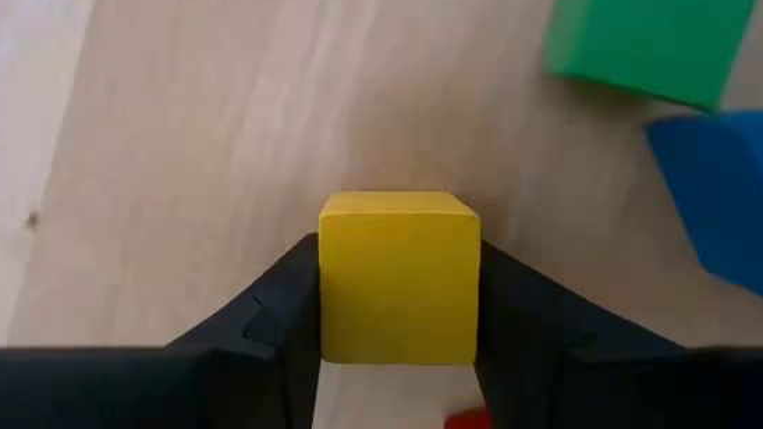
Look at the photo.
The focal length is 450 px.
Determine how far the end effector tips are from the yellow block @ (398, 275). Answer in inches. A rough figure will do. Answer: 1 inch
Quick one: gripper-relative move to the green block @ (655, 11), all three components? Answer in inches. A rough figure will do. Answer: 2 inches to the right, then 2 inches up, then 0 inches back
What's the distance from my viewpoint to the blue block @ (731, 199)? Answer in inches. A rough figure will do. Answer: 3 inches
Which way, up or down in its own camera frame, should the end effector shift to point directly at the blue block @ (731, 199)? Answer: up
